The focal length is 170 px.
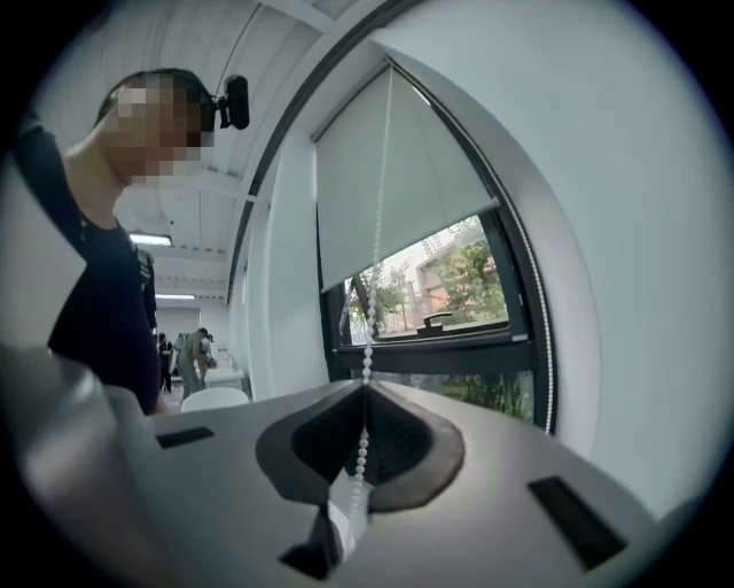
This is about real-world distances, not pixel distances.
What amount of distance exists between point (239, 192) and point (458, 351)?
2.306 metres

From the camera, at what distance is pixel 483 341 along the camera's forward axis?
0.351m

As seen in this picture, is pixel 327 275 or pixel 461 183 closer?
pixel 461 183

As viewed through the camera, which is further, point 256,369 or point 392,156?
point 256,369

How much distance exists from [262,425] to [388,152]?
80.6 cm

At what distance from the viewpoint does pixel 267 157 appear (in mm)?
1219

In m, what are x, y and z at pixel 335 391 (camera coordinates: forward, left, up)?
(0.090, 0.019, -0.054)

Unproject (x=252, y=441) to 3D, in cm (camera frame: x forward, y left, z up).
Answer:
(4.1, 3.9, -4.9)

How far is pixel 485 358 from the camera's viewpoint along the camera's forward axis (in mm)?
348

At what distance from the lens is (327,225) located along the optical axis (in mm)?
819

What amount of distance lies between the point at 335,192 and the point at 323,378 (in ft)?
2.921

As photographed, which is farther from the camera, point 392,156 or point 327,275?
point 327,275

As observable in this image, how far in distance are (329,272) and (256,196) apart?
5.444ft

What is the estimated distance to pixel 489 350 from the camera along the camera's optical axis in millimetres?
344

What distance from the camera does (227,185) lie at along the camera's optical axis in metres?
1.348

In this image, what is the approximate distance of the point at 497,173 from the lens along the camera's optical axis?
0.941 feet

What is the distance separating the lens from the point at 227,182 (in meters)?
1.347
